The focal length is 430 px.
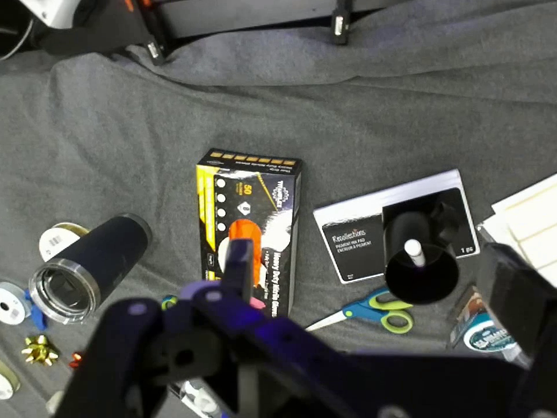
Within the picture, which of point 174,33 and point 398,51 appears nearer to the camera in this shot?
point 398,51

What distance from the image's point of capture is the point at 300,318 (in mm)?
713

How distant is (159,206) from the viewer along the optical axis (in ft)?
2.25

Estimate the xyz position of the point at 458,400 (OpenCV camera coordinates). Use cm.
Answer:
(3.5, 3.7, 8.1)

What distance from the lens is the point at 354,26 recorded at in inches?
19.65

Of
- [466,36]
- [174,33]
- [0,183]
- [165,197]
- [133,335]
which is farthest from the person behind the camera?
[0,183]

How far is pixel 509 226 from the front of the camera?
1.834 feet

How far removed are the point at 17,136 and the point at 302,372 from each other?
76.7 cm

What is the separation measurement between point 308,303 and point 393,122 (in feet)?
1.05

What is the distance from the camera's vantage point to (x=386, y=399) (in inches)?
2.80

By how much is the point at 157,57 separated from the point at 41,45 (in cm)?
20.7

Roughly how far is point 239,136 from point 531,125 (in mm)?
376

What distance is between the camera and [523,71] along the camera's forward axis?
485 millimetres

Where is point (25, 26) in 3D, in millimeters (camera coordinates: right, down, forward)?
(-354, -256, 611)

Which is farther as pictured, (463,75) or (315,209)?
(315,209)

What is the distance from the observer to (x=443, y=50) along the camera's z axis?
19.04 inches

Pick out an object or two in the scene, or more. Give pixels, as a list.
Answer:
- cup [404,233]

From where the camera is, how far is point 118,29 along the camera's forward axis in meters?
0.57
